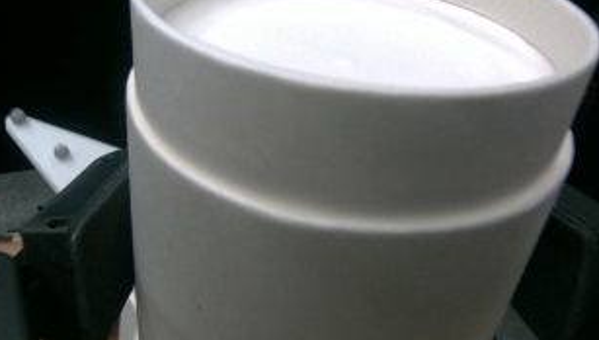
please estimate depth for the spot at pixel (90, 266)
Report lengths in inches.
2.5 inches.

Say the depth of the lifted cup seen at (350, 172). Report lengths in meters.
0.045 meters.

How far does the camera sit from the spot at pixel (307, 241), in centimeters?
4.8 centimeters.

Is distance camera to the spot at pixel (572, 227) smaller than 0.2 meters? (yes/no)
Yes.

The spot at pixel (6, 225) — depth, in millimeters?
1144 millimeters.

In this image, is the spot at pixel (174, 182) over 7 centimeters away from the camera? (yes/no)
No.

